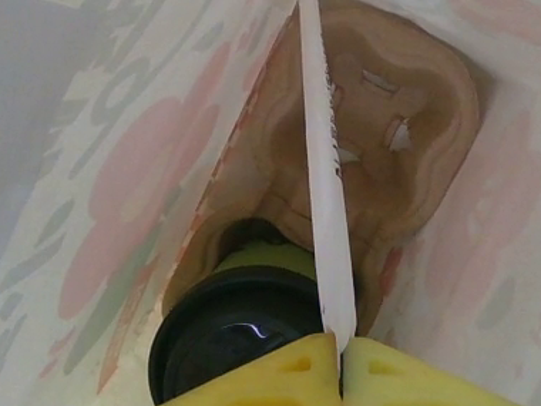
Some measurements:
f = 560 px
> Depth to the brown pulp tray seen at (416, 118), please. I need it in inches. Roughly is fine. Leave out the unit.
12
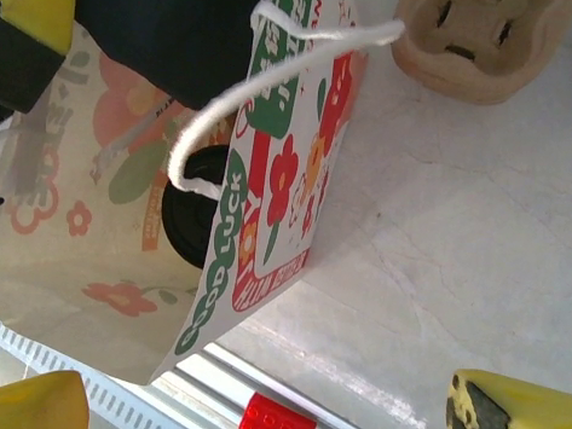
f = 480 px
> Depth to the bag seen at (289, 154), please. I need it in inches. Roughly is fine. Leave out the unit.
10
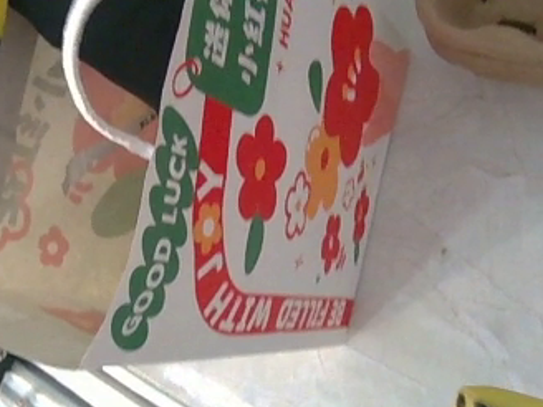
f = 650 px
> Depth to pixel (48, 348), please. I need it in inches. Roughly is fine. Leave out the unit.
9
